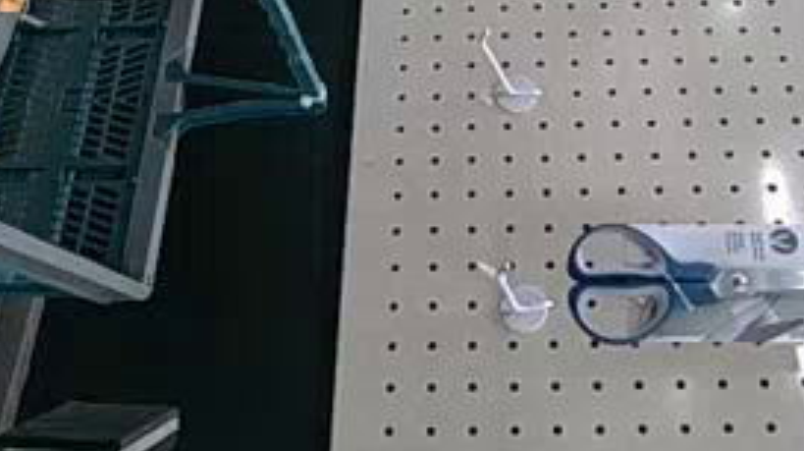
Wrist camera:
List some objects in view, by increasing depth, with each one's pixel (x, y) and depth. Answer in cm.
1. white pegboard hook: [525, 308]; 46.0 cm
2. white pegboard hook: [516, 95]; 52.4 cm

